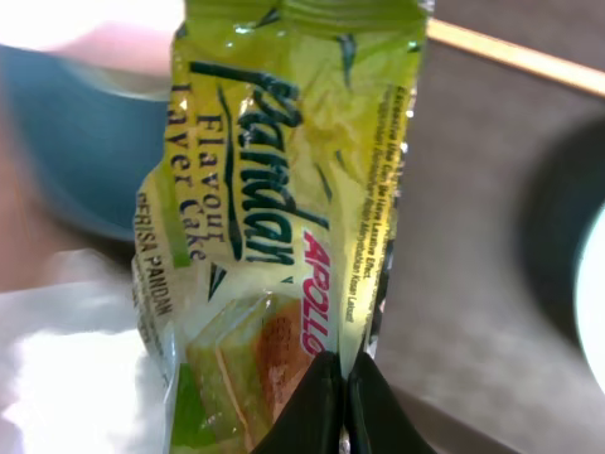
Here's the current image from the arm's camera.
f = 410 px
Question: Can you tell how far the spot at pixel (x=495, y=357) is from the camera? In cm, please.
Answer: 18.6

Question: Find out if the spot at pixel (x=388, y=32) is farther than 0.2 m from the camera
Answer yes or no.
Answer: no

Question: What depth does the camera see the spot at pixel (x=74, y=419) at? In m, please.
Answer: 0.242

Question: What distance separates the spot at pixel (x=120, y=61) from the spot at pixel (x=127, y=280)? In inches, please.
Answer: 5.4

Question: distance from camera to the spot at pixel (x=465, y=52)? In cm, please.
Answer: 18.7

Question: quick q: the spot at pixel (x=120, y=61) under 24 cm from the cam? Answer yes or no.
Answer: yes

